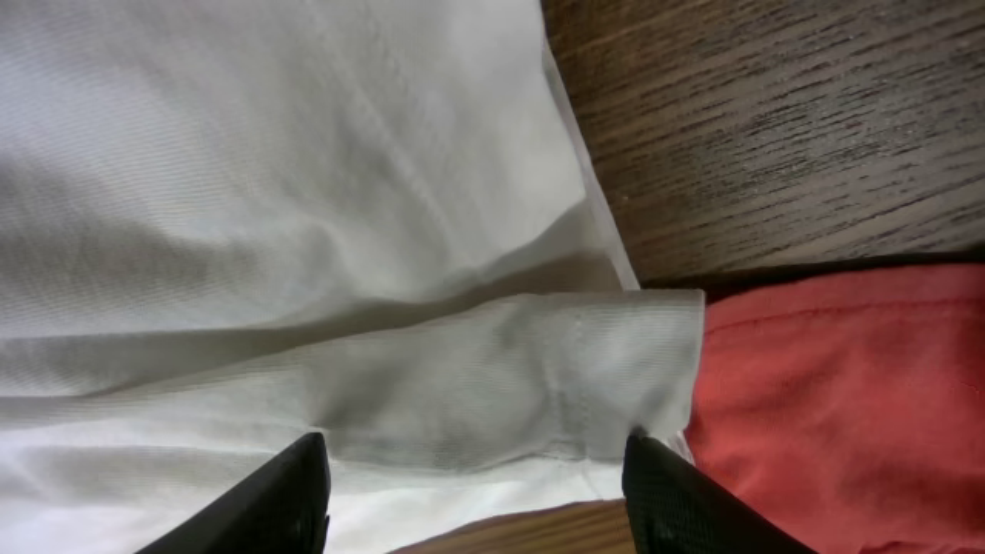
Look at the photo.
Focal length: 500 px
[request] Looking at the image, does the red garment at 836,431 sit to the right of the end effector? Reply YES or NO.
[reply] YES
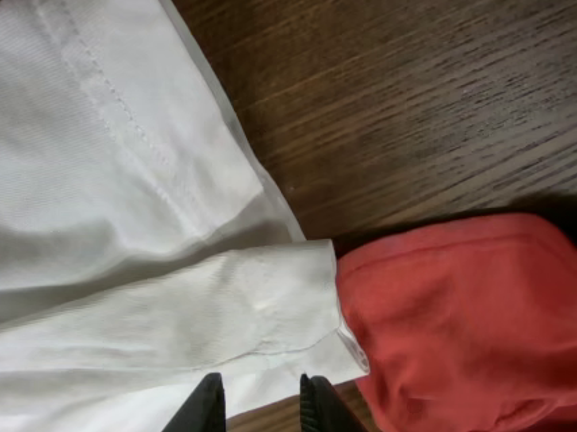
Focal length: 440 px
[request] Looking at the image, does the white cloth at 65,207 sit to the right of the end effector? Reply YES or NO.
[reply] NO
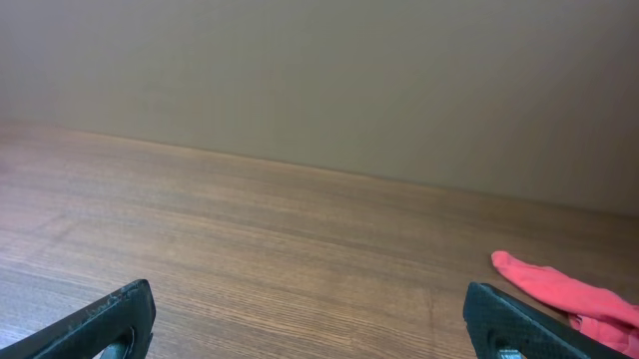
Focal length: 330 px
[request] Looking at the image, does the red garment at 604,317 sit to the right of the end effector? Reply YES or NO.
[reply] YES
